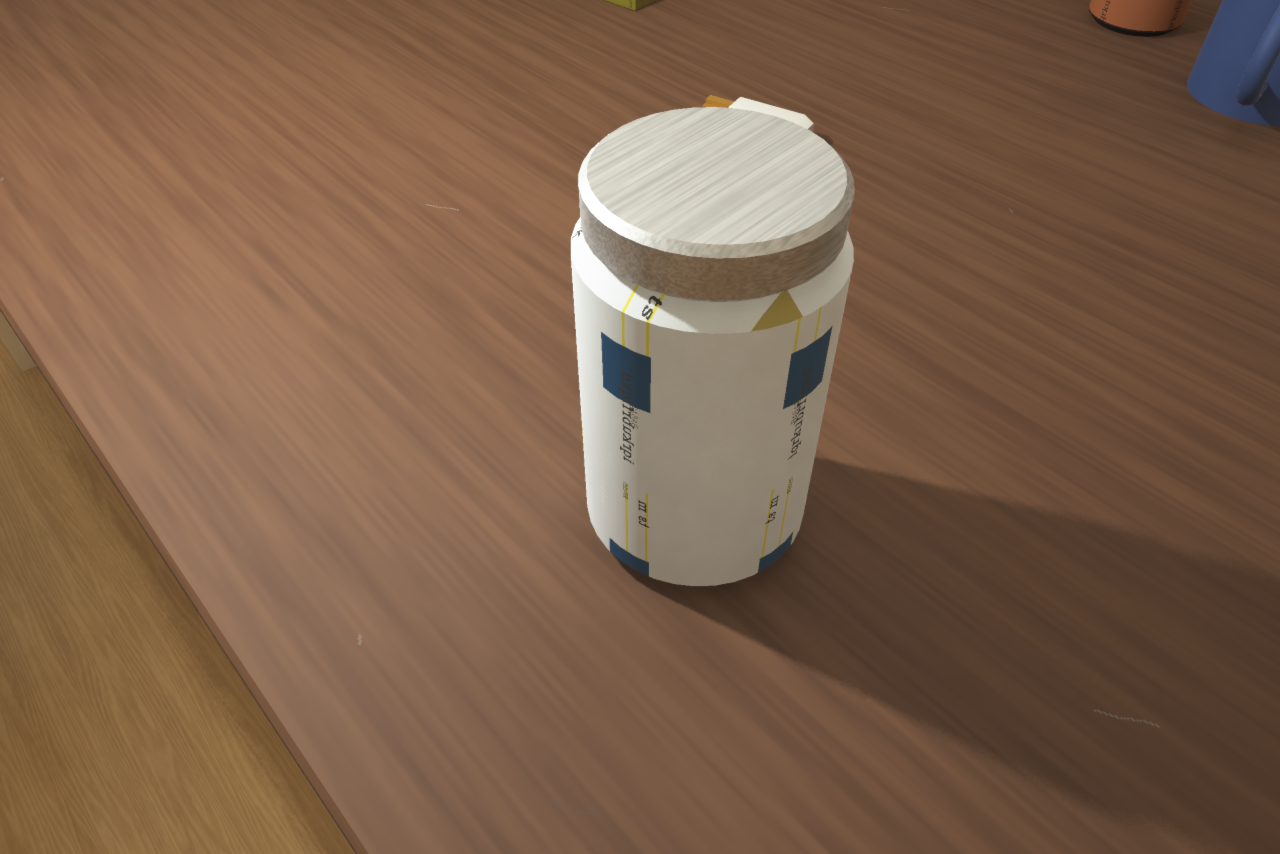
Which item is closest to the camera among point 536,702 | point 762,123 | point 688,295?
point 688,295

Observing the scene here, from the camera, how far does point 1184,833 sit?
0.753 feet

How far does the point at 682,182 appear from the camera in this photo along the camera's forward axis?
20.9 centimetres

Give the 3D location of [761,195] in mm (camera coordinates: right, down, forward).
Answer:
(27, -51, 206)

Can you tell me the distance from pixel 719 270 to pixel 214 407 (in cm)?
22.0

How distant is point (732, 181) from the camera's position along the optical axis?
210 millimetres

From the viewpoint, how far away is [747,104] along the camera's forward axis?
46.1cm

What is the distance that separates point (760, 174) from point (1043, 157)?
0.303 metres

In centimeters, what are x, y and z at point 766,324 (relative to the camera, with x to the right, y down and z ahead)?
(2.8, -2.3, 20.5)

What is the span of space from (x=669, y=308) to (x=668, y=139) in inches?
1.81

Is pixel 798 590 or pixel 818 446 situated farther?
pixel 818 446

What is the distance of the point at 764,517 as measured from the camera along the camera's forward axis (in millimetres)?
257

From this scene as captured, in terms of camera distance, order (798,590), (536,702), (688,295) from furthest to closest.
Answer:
(798,590) → (536,702) → (688,295)

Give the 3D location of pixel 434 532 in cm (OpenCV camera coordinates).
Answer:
(-6.5, 3.3, 29.4)

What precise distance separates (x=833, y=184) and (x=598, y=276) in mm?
57

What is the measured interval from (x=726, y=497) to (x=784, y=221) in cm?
7.8

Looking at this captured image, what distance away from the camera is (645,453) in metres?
0.238

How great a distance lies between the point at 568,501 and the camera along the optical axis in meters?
0.303

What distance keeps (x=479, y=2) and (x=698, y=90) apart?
17.7 centimetres

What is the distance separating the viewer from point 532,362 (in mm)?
350

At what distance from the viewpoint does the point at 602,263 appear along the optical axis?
0.703 feet

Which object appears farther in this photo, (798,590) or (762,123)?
(798,590)
